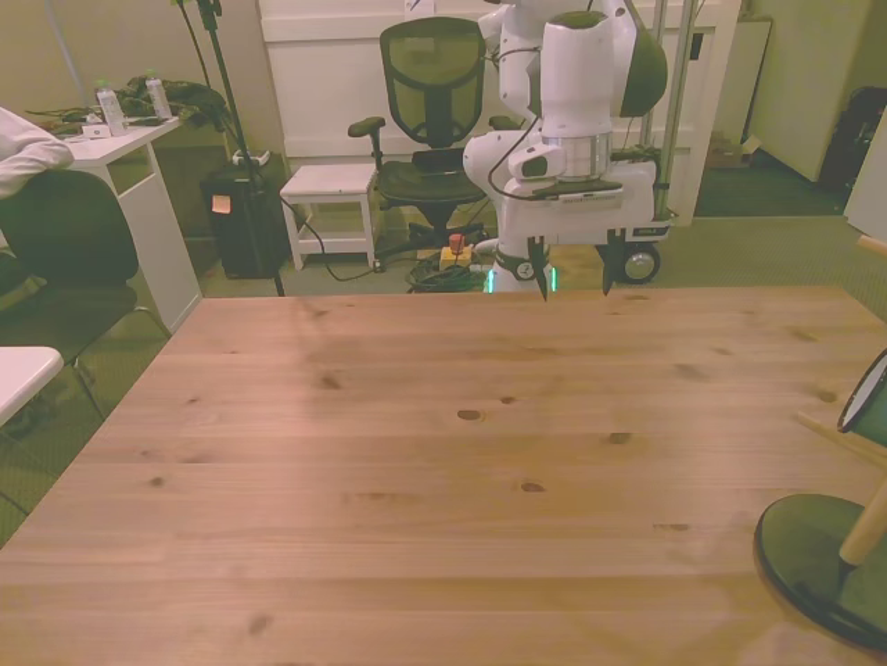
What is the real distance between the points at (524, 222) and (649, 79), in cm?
23.3
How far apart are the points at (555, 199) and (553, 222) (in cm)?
3.1
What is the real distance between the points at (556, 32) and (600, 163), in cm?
15.5
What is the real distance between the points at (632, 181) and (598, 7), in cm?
28.5
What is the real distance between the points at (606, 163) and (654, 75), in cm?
13.4
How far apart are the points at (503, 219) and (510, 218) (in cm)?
0.9
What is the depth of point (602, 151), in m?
0.659
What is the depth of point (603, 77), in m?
0.620
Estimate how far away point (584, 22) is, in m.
0.603
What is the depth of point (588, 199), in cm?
70.7
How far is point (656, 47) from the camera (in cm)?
68.7
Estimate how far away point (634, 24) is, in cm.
73.1
